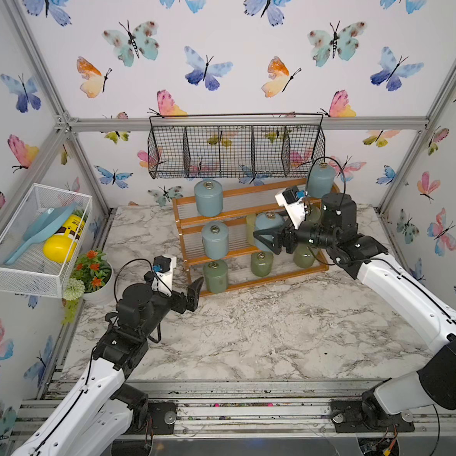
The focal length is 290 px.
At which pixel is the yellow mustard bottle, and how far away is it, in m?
(60, 247), 0.710 m
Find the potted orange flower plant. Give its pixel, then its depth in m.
(91, 280), 0.864 m
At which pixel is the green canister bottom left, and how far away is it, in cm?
(216, 271), 92.1 cm
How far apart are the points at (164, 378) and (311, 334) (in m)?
0.452
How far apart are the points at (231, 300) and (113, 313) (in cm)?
46.8
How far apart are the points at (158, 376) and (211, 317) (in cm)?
22.5
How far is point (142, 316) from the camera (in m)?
0.577
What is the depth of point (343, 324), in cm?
92.0
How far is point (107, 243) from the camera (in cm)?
112.9
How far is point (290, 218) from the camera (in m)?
0.656
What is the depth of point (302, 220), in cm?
67.8
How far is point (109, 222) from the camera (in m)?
1.222
